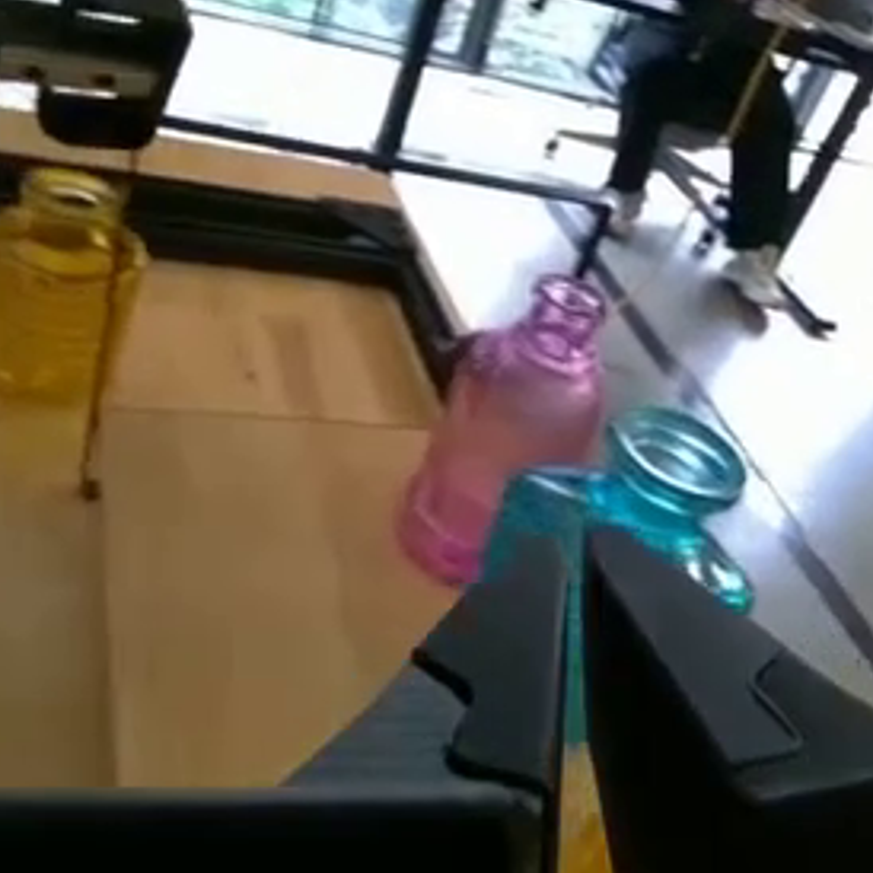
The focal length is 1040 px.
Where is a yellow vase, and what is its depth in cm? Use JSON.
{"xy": [65, 250], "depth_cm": 47.8}
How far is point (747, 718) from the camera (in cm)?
6.5
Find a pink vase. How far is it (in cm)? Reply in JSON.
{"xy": [520, 422], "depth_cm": 39.0}
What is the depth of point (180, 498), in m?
0.42
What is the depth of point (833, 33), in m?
2.71
